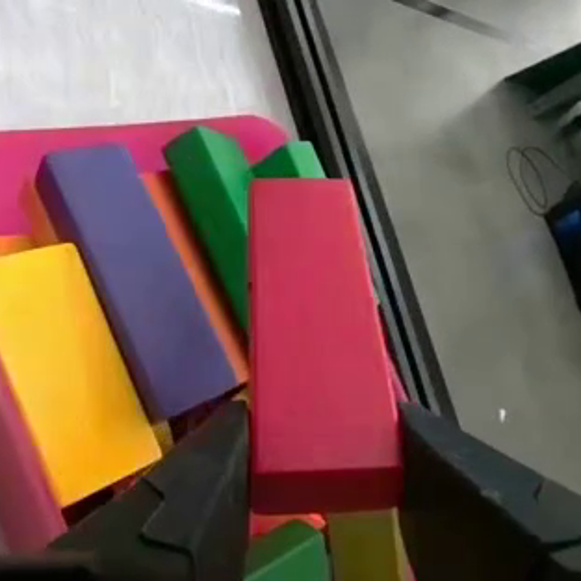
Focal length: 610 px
Would nudging the yellow bar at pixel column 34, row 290 leftward in the camera's view give it more room from the long red block at pixel column 325, row 461? -> yes
If two balls were rolled at equal speed straight from the camera, one to the yellow bar and one to the long red block at pixel column 325, row 461, which object would be hit later, the yellow bar or the long red block at pixel column 325, row 461? -> the yellow bar
Suppose a toss meant for the yellow bar hit the long red block at pixel column 325, row 461 instead. Did it go wide to the left or right of the target, as seen by the camera? -> right
Does the yellow bar fall short of being as close to the camera as the long red block at pixel column 325, row 461? -> yes
If you spun the picture half a turn, which of the yellow bar or the long red block at pixel column 325, row 461 would sit lower in the frame? -> the yellow bar
